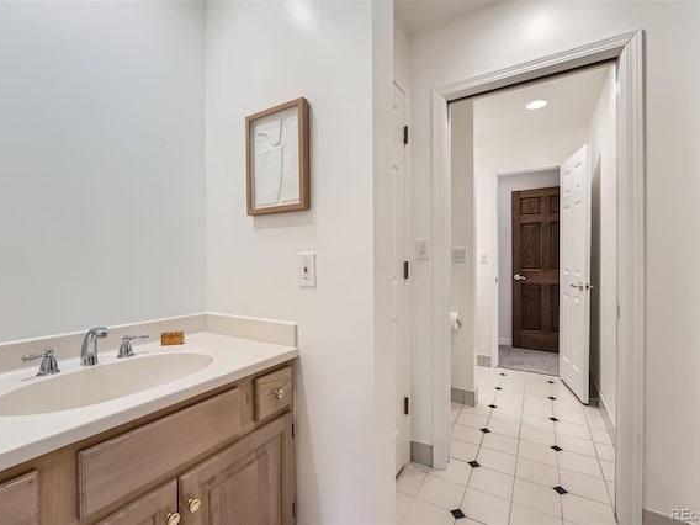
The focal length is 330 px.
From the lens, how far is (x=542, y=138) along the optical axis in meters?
3.48

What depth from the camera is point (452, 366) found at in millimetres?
2705

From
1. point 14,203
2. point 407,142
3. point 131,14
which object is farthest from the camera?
point 407,142

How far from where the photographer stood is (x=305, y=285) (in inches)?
48.3

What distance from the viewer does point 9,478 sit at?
24.1 inches

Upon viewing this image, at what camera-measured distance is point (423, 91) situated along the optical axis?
1.90 meters

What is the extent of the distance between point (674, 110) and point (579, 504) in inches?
71.4

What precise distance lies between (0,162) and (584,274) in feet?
11.1

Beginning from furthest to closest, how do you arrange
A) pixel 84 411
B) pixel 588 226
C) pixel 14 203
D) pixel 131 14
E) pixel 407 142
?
pixel 588 226 → pixel 407 142 → pixel 131 14 → pixel 14 203 → pixel 84 411

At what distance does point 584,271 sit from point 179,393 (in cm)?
295

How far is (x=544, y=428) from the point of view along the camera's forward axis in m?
2.27

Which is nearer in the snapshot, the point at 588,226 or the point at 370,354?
the point at 370,354

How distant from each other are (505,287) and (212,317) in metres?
3.98

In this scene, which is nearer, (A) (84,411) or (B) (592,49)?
(A) (84,411)

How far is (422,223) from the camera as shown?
6.18 ft

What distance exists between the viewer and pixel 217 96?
5.04ft

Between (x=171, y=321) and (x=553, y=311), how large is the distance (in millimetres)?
4221

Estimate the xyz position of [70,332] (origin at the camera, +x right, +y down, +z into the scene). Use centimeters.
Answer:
(-96, 24, 116)

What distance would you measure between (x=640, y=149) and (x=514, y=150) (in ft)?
8.10

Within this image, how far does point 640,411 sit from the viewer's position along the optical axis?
1.39 m

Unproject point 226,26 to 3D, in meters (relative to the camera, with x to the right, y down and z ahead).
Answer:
(-0.55, -1.05, 1.50)

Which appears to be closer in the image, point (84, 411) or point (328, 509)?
point (84, 411)

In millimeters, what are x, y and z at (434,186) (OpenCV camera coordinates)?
(473, -422, 1844)
